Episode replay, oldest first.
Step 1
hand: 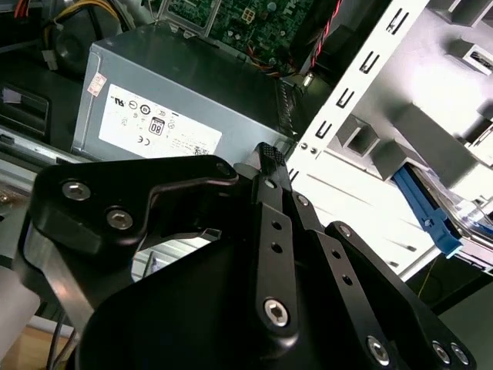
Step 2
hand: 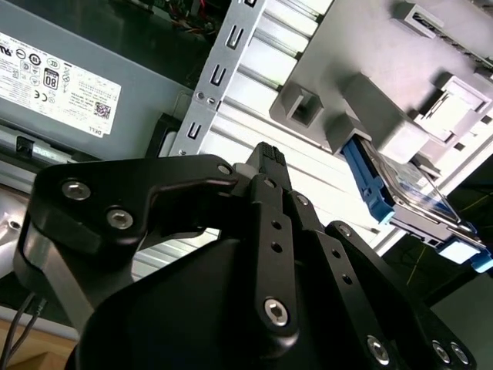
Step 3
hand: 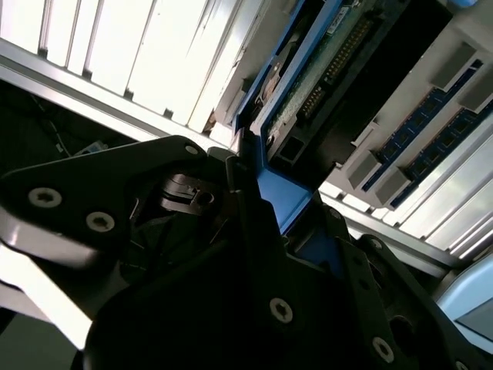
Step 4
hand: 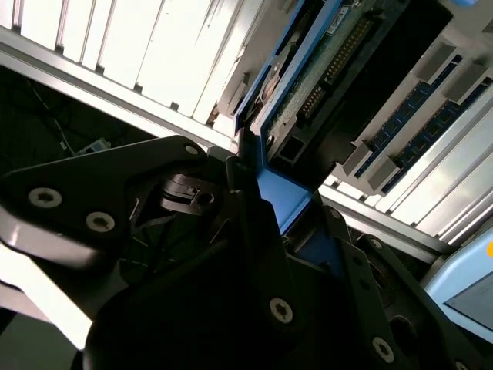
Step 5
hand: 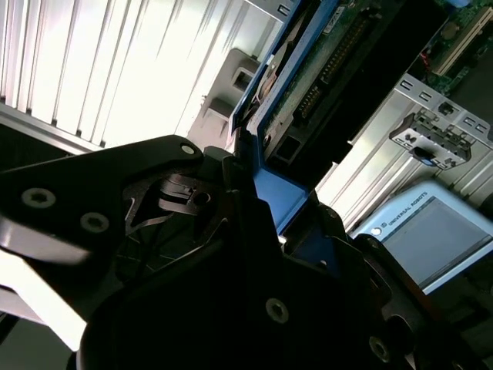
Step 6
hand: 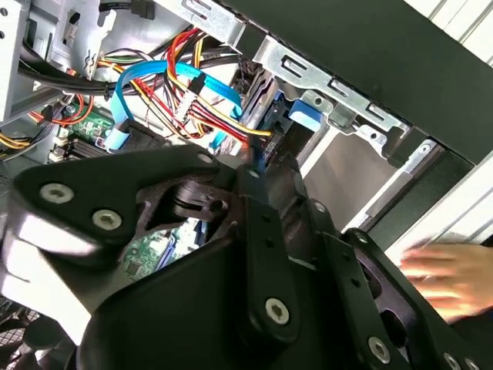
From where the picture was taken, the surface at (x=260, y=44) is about 13 centimetres away.
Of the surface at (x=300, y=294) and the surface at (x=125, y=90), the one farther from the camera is the surface at (x=125, y=90).
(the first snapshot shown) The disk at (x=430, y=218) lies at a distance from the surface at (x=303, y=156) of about 16 centimetres.
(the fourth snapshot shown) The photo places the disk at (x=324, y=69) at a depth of 12 centimetres.
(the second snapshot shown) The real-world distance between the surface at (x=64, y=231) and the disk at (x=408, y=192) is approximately 27 centimetres.
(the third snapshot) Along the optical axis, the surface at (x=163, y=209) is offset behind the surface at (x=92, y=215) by 4 centimetres.
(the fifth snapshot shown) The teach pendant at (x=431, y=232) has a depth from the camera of 54 centimetres.
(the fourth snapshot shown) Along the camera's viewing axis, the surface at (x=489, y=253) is 35 centimetres out.
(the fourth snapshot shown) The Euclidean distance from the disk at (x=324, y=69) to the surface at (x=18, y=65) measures 32 centimetres.
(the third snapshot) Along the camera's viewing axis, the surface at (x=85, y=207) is 7 centimetres out.
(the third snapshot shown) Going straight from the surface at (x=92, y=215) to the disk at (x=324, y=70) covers 9 centimetres.
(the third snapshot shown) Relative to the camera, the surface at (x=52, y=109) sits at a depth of 114 centimetres.
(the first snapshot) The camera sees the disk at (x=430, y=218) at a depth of 28 centimetres.
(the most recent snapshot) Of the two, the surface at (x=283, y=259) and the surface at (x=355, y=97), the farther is the surface at (x=355, y=97).
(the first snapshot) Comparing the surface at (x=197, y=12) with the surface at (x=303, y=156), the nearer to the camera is the surface at (x=303, y=156).
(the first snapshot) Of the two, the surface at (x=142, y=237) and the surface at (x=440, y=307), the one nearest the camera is the surface at (x=142, y=237).
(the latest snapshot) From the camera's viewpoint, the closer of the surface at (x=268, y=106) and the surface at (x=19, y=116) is the surface at (x=268, y=106).
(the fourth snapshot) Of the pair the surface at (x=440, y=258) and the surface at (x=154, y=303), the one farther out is the surface at (x=440, y=258).
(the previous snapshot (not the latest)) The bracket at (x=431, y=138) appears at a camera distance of 34 centimetres.
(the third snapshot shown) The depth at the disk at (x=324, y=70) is 11 centimetres.
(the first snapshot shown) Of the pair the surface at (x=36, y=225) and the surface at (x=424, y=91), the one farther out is the surface at (x=424, y=91).
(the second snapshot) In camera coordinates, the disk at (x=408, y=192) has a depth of 26 centimetres.
